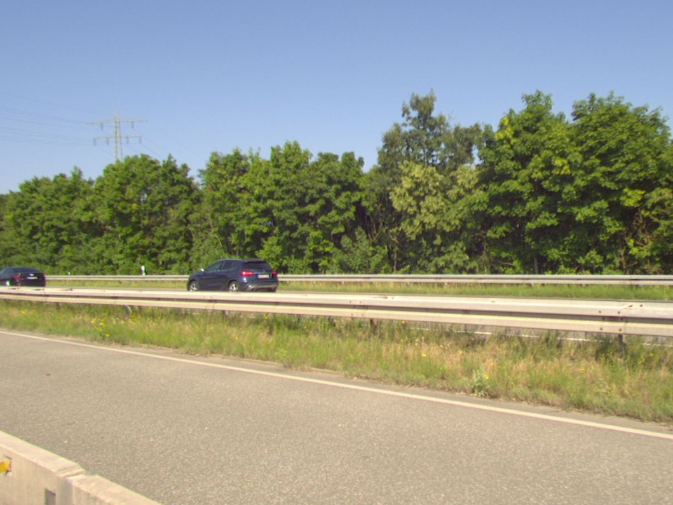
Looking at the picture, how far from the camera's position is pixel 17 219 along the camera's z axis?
64058 mm

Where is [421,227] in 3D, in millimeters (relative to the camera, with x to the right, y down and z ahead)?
(4106, -1168, 30217)

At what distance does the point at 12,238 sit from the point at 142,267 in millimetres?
21507

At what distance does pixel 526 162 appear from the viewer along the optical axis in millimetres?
27292

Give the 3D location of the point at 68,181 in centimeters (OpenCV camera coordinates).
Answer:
(-2337, -603, 5775)

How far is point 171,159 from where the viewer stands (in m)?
52.8

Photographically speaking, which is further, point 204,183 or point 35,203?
point 35,203

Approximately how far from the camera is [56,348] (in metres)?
12.2

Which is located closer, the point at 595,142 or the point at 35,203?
the point at 595,142

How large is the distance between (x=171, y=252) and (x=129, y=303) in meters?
36.8

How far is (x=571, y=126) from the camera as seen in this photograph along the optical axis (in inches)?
1067

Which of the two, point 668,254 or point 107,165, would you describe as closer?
point 668,254

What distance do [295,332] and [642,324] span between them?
584 centimetres

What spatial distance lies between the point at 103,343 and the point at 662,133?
22.3m

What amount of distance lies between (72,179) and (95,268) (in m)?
8.49

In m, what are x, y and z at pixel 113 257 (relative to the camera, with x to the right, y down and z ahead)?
(-18.16, 0.40, 53.56)

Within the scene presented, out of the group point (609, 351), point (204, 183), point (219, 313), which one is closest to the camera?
point (609, 351)

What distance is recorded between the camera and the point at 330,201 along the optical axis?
39758 millimetres

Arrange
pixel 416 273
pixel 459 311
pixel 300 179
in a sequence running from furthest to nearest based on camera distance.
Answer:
pixel 300 179
pixel 416 273
pixel 459 311

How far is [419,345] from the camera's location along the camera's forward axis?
8.97m

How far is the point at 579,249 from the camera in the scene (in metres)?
26.2

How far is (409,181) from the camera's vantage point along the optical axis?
1182 inches

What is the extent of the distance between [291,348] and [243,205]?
33.1 meters
